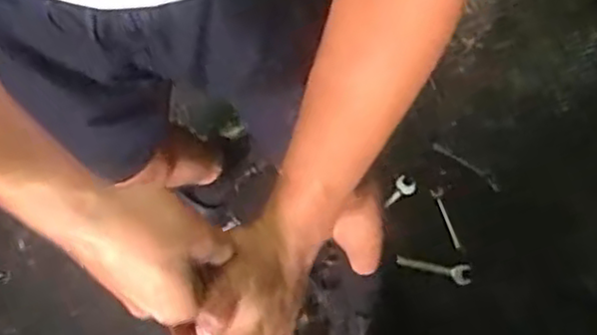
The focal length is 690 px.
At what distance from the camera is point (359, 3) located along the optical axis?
0.42 meters

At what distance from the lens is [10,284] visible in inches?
54.32

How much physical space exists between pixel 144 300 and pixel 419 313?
100.1cm

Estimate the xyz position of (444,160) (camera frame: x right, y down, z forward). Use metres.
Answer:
(0.308, -0.016, 1.441)

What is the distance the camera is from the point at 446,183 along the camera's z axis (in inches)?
56.06

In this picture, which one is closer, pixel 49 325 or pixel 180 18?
pixel 180 18

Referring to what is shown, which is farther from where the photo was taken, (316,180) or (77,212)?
(316,180)

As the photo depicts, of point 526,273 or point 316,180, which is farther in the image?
point 526,273

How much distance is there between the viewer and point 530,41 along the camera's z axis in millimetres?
1508

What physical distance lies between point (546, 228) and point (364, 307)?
398mm

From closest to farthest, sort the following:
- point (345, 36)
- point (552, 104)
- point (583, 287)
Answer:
point (345, 36) < point (583, 287) < point (552, 104)

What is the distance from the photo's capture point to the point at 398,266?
1.36 metres

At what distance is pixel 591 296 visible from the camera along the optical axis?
4.241 ft

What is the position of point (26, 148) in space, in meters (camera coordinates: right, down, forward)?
(-0.143, -0.010, 0.362)

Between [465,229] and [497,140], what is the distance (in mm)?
222

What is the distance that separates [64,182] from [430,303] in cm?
107.6

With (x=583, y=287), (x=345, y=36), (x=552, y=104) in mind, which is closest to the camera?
(x=345, y=36)

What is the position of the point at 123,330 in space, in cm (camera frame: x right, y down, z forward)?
(-34.3, 31.9, 134.9)

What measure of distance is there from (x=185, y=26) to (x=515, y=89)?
1090 mm

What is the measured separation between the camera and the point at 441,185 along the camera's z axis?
1422mm

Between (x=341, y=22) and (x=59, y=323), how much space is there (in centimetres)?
110.6

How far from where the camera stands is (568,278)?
1.32 m

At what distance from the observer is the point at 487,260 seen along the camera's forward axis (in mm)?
1362
